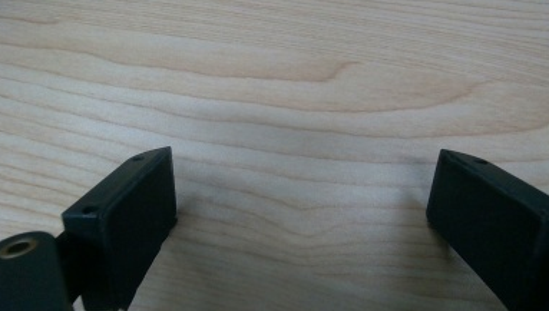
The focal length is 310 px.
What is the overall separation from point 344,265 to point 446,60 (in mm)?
96

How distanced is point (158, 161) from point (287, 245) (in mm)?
47

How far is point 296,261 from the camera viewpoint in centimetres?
9.5

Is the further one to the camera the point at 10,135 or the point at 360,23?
the point at 360,23

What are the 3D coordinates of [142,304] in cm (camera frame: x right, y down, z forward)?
(-3.8, 4.3, 8.9)

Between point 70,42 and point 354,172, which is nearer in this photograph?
point 354,172

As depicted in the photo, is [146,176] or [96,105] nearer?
[146,176]

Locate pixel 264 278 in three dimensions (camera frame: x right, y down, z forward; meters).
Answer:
(-0.003, 0.037, 0.093)

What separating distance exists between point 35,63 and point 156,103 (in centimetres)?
6.0

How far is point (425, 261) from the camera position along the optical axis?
9.5cm

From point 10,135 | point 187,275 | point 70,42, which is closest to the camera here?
point 187,275

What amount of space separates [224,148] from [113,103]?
49 mm

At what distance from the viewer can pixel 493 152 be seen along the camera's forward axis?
0.112 metres

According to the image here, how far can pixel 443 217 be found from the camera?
8.7 cm

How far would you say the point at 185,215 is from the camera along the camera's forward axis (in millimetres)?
101

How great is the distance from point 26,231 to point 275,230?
0.081 meters

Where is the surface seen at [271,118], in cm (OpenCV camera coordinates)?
(-0.1, -1.4, 11.8)

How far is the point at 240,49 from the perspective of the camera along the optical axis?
13.3cm

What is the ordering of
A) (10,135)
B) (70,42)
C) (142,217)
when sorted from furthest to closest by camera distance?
(70,42) > (10,135) > (142,217)

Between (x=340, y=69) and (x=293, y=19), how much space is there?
0.035 meters

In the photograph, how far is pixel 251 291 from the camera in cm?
9.1

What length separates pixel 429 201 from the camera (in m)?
0.100

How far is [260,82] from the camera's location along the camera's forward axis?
126 millimetres
